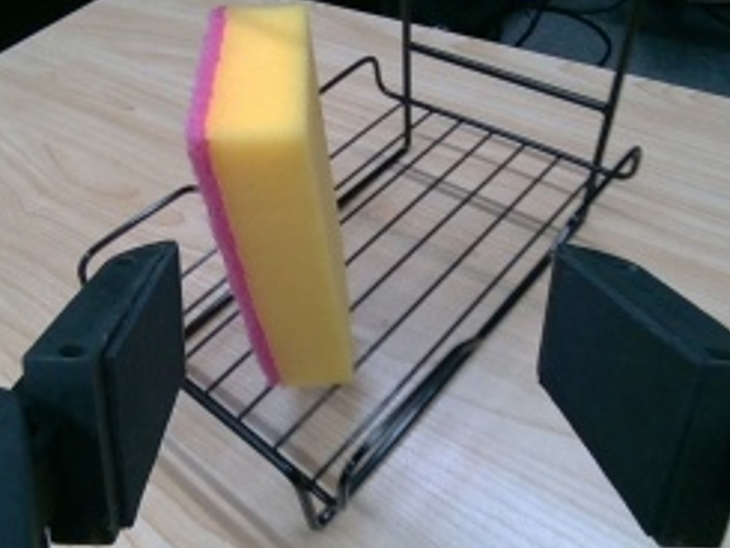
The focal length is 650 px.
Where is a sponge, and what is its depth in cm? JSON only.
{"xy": [254, 132], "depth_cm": 15.2}
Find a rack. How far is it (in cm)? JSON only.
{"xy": [463, 198], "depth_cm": 33.7}
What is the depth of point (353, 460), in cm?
24.1
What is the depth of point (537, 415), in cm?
24.7
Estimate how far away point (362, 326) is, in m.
0.288
